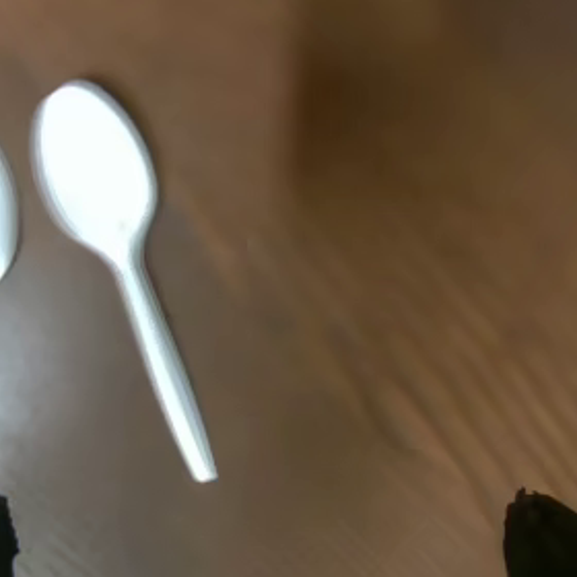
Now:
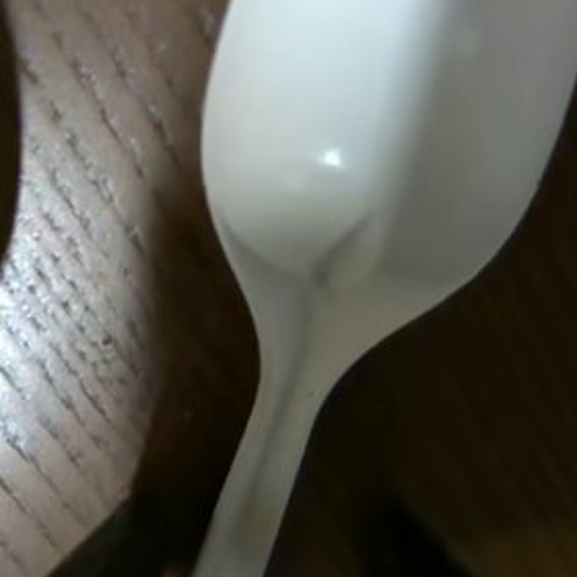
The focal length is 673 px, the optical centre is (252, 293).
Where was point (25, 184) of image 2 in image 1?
out of view
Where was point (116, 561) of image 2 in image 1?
on the gripper
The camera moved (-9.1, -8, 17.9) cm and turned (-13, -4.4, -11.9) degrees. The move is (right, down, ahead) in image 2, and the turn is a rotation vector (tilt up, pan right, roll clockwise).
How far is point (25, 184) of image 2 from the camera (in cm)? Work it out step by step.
Match in image 1: out of view, so can't triangulate
Depth by eye ≈ 7.5 cm
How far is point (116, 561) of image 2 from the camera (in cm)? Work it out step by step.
Match in image 1: it moves with the camera, so can't triangulate
Depth by eye ≈ 7.3 cm
